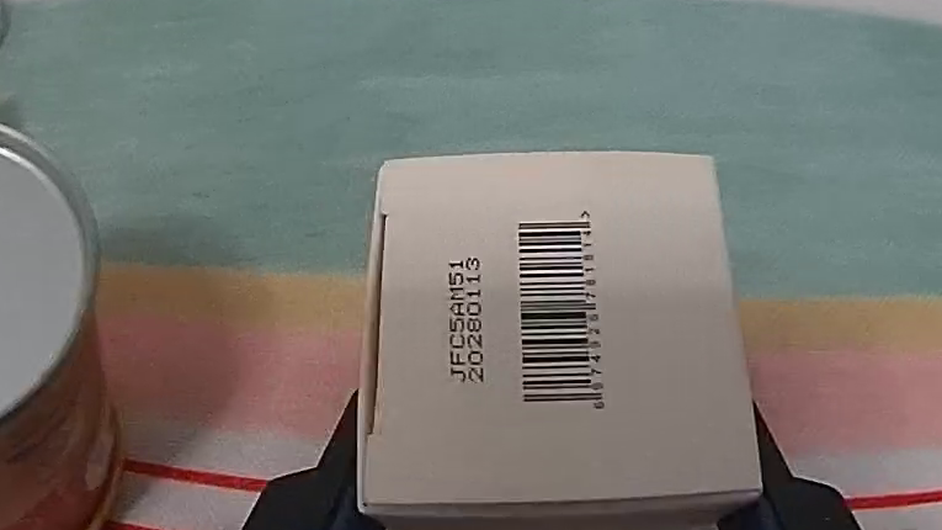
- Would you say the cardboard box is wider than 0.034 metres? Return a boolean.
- true
